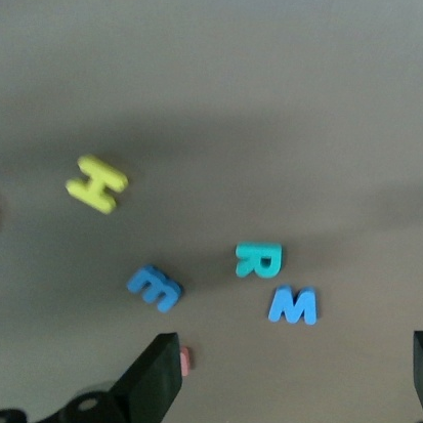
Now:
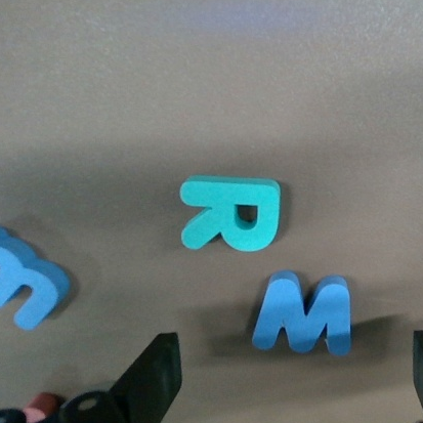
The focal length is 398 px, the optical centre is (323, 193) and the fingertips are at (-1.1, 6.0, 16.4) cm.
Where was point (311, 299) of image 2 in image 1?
[297, 298]
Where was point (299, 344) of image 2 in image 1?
[291, 319]
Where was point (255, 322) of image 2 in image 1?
[269, 308]
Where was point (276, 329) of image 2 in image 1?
[279, 312]
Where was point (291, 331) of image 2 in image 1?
[287, 313]
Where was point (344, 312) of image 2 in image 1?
[312, 304]
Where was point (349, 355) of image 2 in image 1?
[316, 325]
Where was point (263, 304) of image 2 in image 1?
[273, 300]
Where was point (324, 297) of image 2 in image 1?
[303, 297]
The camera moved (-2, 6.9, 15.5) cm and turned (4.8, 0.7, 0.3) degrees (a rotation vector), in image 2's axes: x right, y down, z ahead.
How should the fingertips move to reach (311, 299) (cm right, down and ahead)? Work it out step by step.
In image 1: (297, 298)
Lens distortion: small
With the camera's turn undone = (297, 298) rotated by (-4.8, -0.7, -0.3) degrees = (292, 335)
Parallax in y = 335 - 299 = 36 px
Pixels from centre = 335 - 193 = 142 px
Depth = (focal length * move down - pixels from centre * move ahead) / parallax = (398 * 6.9 - 142 * 15.5) / 36 = (2746.2 - 2201) / 36 = 545.2 / 36 = 15.1 cm
Right of the camera = (x - centre x) * depth / focal length = (311 - 323) * 15.1 / 398 = -0.5 cm
Down from the camera = (y - centre y) * depth / focal length = (299 - 193) * 15.1 / 398 = 4.0 cm
From the fingertips = (right, down, depth) - fingertips = (-0.5, 4.0, 15.1) - (-1.1, 6.0, 16.4) = (0.6, -2.0, -1.3) cm
Would the fingertips close on that exact spot? no
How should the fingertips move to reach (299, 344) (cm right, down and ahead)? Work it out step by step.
In image 1: (291, 319)
Lens distortion: small, but the shift is too small to rely on once the turn is undone
Depth by eye: about 15.3 cm
Right of the camera = (x - centre x) * depth / focal length = (299 - 323) * 15.3 / 398 = -0.9 cm
Down from the camera = (y - centre y) * depth / focal length = (344 - 193) * 15.3 / 398 = 5.8 cm
From the fingertips = (right, down, depth) - fingertips = (-0.9, 5.8, 15.3) - (-1.1, 6.0, 16.4) = (0.2, -0.2, -1.1) cm
Would the fingertips close on that exact spot? yes
